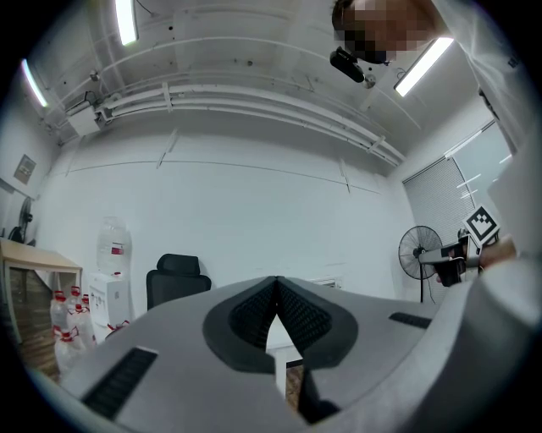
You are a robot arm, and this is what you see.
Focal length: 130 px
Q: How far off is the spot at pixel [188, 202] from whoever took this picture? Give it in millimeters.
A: It's about 1059 mm away.
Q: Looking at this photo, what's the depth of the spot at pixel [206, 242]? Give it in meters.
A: Estimated at 1.001 m.
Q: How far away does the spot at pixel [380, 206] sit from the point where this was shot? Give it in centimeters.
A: 167.9 cm from the camera.
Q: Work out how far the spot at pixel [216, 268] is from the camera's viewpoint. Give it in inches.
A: That's 37.8 in.
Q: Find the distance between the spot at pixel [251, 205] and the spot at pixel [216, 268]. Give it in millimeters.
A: Around 643 mm, point to point.
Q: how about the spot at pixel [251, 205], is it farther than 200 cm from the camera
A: Nope
